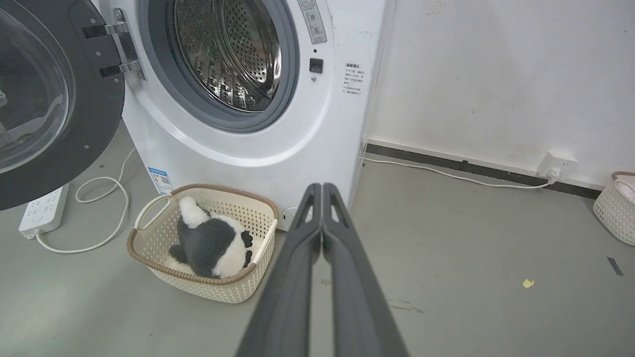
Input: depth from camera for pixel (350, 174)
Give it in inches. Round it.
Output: 19 in
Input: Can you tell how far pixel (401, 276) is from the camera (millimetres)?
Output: 633 mm
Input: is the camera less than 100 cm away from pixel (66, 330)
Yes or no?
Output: yes
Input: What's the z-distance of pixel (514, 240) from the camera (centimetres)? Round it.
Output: 73 cm
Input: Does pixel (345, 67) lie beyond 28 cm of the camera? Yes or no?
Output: yes
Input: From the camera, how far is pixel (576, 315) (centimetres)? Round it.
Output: 56 cm
